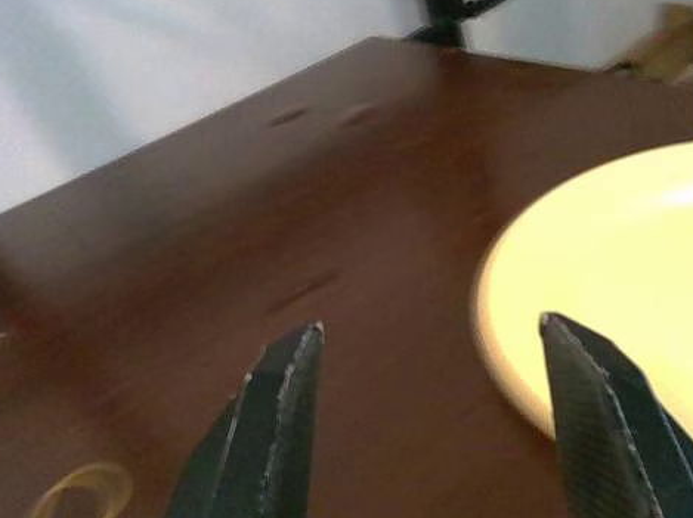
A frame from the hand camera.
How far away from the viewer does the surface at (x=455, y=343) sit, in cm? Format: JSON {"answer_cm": 23.4}
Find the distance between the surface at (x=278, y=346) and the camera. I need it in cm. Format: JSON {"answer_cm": 9.6}
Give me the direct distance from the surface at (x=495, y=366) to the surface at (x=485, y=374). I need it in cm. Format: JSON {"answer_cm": 1.1}
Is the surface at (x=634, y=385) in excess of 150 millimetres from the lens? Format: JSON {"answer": false}
